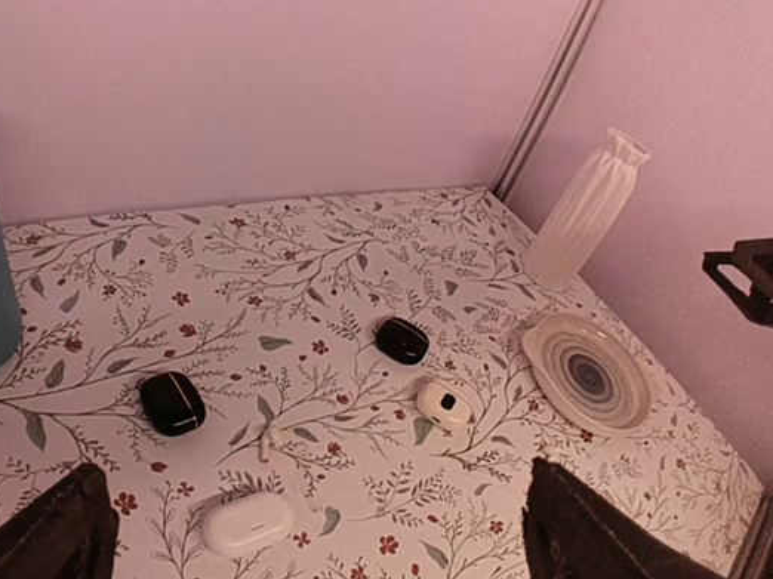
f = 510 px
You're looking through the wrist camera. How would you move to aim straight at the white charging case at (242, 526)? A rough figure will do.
Left by 5 centimetres, down by 21 centimetres.

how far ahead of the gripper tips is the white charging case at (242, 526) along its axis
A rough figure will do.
13 centimetres.

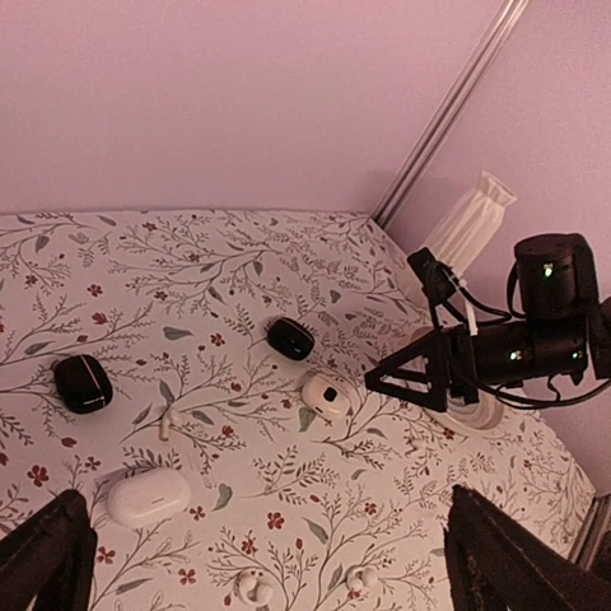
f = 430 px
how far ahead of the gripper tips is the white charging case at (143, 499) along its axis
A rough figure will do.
13 centimetres.

